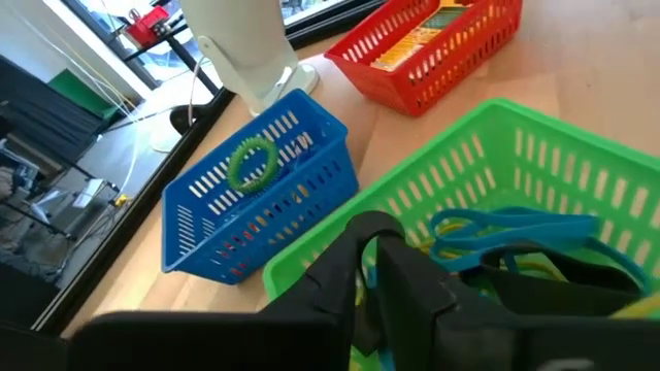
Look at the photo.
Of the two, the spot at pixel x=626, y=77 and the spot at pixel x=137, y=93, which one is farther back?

the spot at pixel x=137, y=93

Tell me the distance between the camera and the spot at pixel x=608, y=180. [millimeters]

134 millimetres

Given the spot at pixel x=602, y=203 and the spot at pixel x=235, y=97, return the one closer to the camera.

the spot at pixel x=602, y=203

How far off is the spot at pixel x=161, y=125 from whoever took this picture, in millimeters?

3508 millimetres

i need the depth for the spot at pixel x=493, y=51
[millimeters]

291 millimetres

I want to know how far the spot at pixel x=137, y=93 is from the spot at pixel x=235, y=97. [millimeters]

4544 millimetres

